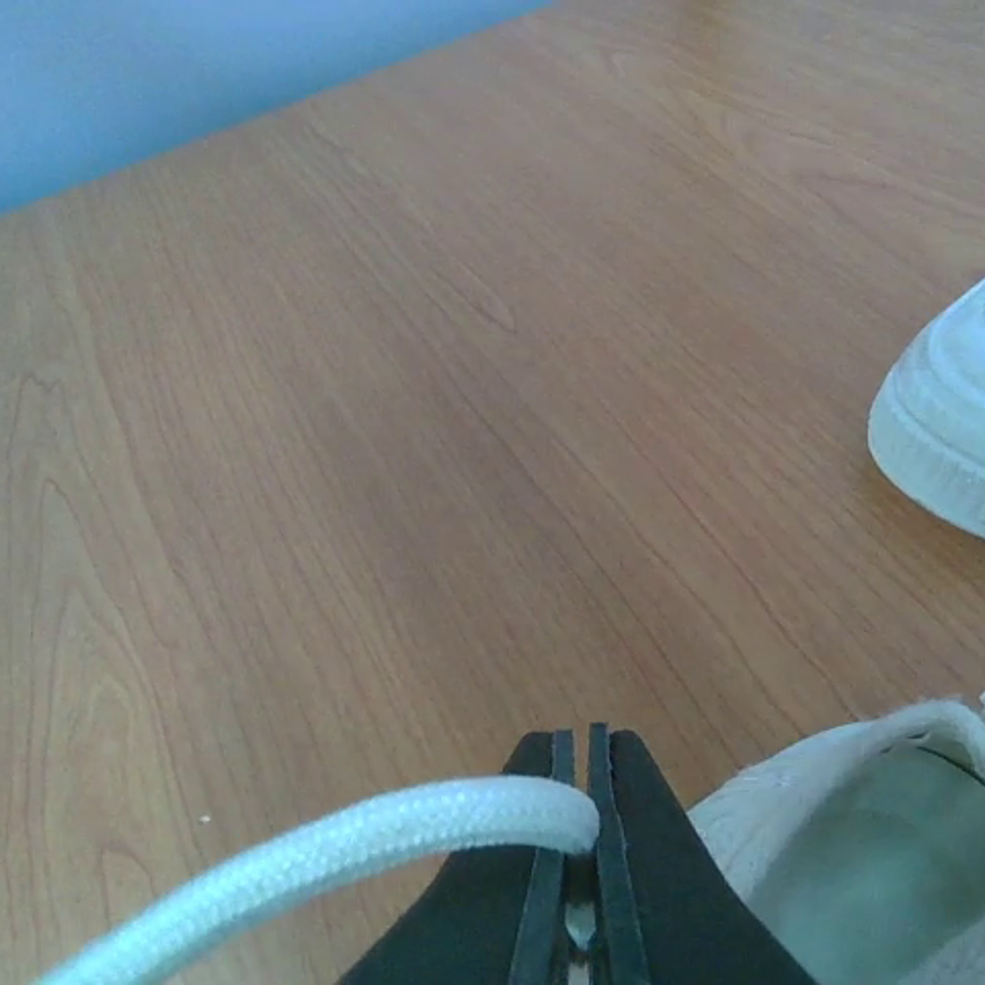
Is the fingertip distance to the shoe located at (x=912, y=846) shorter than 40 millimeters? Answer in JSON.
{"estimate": false}

